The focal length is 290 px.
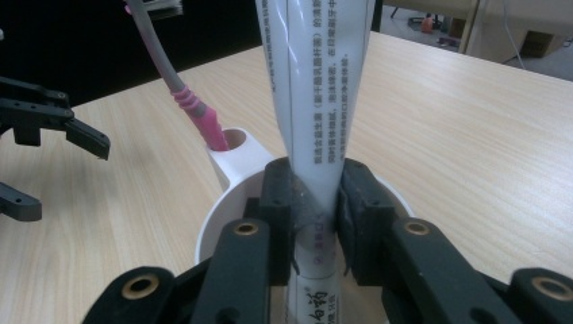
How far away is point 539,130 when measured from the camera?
276mm

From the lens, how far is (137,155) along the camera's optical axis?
324 mm

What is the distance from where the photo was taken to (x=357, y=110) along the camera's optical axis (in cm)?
34.1

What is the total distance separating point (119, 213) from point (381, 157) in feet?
0.79

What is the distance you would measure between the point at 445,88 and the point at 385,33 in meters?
2.25

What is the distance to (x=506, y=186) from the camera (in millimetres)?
230

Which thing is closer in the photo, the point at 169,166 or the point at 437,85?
the point at 169,166

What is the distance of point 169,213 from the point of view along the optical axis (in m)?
0.25

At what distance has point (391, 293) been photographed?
69mm

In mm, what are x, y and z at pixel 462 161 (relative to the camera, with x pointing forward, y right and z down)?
(257, 155, 0)

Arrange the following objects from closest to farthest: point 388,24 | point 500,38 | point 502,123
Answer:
1. point 502,123
2. point 500,38
3. point 388,24

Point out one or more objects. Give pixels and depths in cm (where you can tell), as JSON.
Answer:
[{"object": "tube", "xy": [318, 101], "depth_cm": 8.0}, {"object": "cup", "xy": [216, 223]}]

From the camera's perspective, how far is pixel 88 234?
244mm

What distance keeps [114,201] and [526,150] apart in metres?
0.38

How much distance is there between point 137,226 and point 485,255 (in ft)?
0.85

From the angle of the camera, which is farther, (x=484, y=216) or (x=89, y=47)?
(x=89, y=47)

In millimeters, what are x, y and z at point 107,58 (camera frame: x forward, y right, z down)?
(589, -361, -209)

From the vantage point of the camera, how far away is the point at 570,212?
0.21 meters
